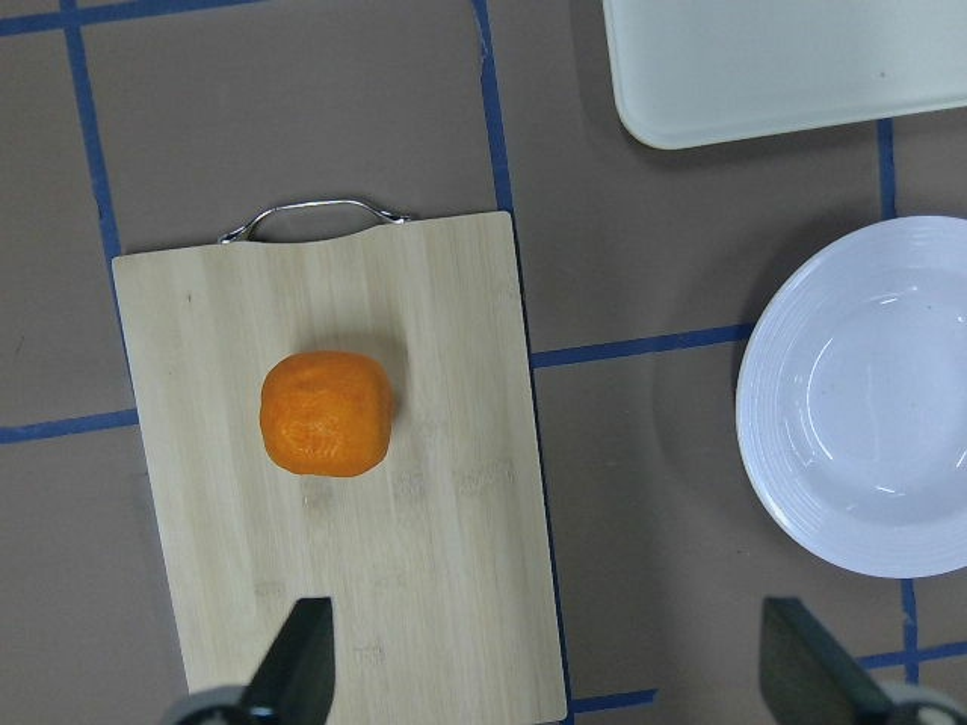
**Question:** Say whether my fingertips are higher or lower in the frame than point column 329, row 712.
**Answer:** higher

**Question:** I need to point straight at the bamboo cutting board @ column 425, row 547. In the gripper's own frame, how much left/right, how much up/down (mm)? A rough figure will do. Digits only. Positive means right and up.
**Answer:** [-54, -91]

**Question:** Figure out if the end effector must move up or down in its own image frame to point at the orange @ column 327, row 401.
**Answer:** up

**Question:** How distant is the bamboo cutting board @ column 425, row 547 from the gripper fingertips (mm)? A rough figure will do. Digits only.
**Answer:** 298

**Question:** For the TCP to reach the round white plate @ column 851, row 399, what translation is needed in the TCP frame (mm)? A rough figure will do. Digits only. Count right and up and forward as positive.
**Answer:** [220, 2, 296]

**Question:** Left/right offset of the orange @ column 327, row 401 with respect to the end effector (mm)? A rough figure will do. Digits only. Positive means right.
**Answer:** -98

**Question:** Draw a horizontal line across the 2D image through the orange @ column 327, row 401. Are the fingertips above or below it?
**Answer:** below

